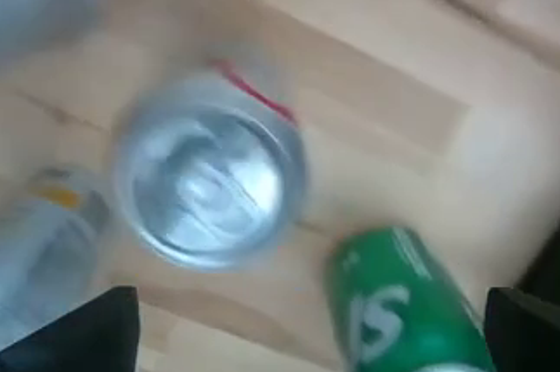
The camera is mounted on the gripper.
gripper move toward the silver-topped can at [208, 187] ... left: 3.0 centimeters, then up: 0.7 centimeters, then forward: 6.2 centimeters
